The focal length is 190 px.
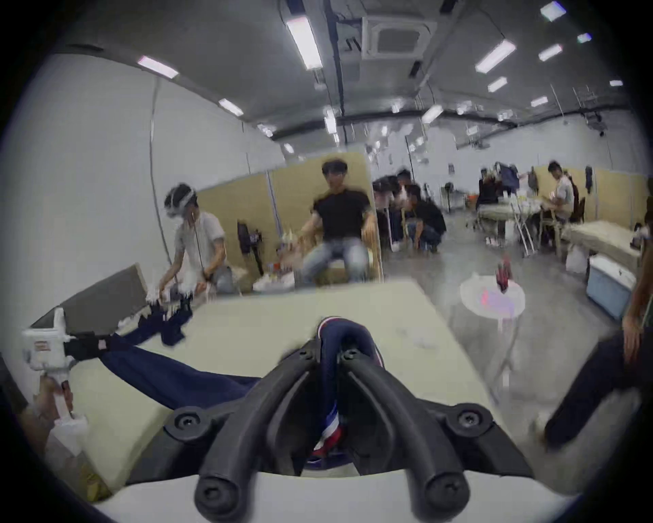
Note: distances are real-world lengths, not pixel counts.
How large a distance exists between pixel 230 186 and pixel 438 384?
231.6 cm

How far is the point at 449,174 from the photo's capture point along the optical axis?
6011mm

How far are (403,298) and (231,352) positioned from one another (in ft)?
2.27

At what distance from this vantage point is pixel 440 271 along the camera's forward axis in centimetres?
193.7

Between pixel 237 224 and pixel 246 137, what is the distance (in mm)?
2871

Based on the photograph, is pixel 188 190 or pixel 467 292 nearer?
pixel 467 292

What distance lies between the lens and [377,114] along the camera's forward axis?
5159 mm

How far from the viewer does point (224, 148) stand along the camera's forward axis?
2.60 metres

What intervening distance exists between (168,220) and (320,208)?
1610mm

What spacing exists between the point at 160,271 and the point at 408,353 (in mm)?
2076

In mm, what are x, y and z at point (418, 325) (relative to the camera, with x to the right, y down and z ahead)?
(302, 207, 568)

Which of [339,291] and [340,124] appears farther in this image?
[340,124]

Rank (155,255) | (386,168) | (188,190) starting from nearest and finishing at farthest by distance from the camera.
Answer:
(188,190) < (155,255) < (386,168)

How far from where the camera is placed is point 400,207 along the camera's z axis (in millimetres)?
2880

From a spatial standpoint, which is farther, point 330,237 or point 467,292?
point 330,237

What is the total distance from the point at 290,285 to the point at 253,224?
897 mm

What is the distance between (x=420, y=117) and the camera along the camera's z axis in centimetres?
499.5

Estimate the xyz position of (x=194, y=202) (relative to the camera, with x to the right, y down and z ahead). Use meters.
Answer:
(-1.012, -0.452, 1.220)

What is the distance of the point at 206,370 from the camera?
0.49 m

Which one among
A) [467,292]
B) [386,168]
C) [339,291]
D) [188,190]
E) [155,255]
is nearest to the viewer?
[467,292]

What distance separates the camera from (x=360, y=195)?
1.48m

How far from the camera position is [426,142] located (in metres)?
5.83

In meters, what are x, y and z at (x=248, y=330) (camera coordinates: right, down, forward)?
(-0.315, 0.277, 0.710)
